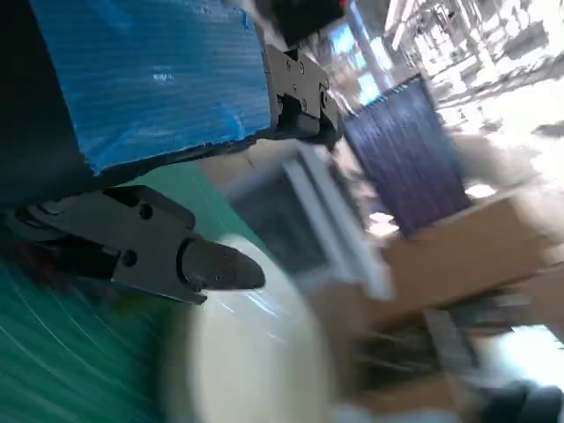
Quick one: point (19, 349) or point (397, 166), which is farther out from the camera?
Answer:
My answer is point (397, 166).
Quick one: point (337, 214) or point (265, 216), which is farther out from the camera?
Answer:
My answer is point (265, 216).
Quick one: point (322, 374) or point (480, 218), which is farther out from the camera?
Answer:
My answer is point (480, 218).
What's the depth to point (304, 371)?
Answer:
Roughly 0.44 meters.
How long would a straight line from point (337, 214) to point (480, 218) be?
Answer:
That's roughly 3.63 meters.
